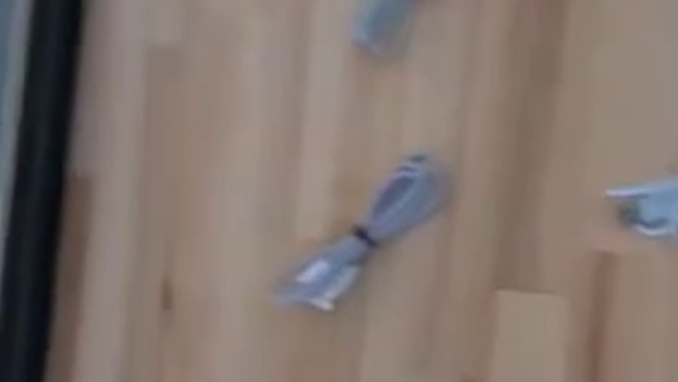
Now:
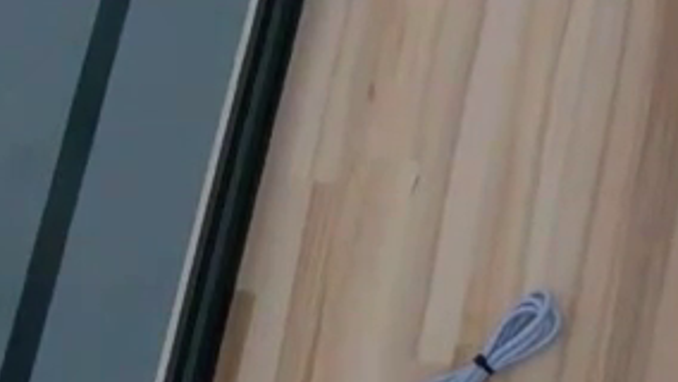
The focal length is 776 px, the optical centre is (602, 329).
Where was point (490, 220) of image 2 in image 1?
[357, 79]
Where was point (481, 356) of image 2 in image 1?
[360, 228]
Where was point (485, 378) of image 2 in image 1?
[367, 251]
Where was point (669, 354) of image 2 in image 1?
[560, 214]
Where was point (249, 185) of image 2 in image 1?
[70, 48]
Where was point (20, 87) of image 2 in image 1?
out of view
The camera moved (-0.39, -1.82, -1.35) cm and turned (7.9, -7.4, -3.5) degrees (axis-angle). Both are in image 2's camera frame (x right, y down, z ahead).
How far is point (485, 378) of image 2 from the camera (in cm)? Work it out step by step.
Same point in image 1: (367, 251)
Lens distortion: small
Without the rotation = (367, 251) rotated by (-7.9, 7.4, 3.5) degrees = (476, 348)
Shift in y = 348 - 378 = -30 px
Pixels from centre = 348 - 329 = 19 px
Depth = (focal length · move down - pixels from centre · move ahead) / shift = (776 · (-1.82) - 19 · (-1.35)) / (-30) = (-1412.32 - (-25.65)) / (-30) = -1386.67 / (-30) = 46.2 cm
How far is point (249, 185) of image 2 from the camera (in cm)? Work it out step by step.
Same point in image 1: (70, 48)
Lens distortion: too large to triangulate
Depth by eye ≈ 50.9 cm
